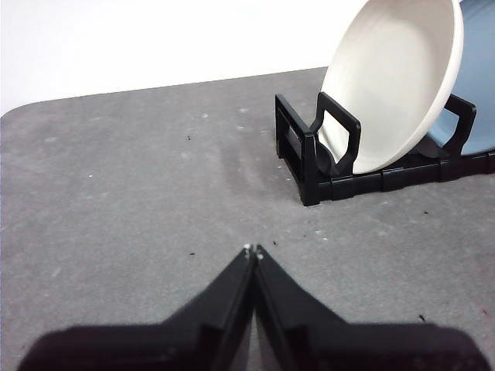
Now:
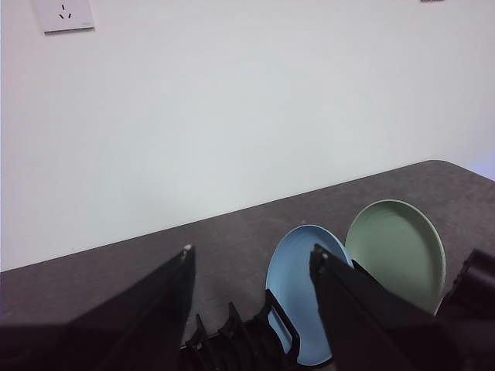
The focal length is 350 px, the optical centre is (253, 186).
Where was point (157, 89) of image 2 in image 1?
out of view
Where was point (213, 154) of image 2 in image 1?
out of view
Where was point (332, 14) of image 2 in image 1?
out of view
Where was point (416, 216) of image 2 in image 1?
out of view
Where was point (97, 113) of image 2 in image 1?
out of view
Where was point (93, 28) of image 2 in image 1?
out of view
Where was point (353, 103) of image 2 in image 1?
out of view
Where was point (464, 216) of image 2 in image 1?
out of view
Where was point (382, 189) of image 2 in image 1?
out of view
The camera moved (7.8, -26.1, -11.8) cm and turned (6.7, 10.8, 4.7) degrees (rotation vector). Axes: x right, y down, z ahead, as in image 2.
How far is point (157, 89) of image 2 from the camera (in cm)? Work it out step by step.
Same point in image 1: out of view, so can't triangulate
Depth by eye ≈ 75.6 cm
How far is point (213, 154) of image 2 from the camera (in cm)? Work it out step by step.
Same point in image 1: out of view, so can't triangulate
Depth by eye ≈ 86.8 cm
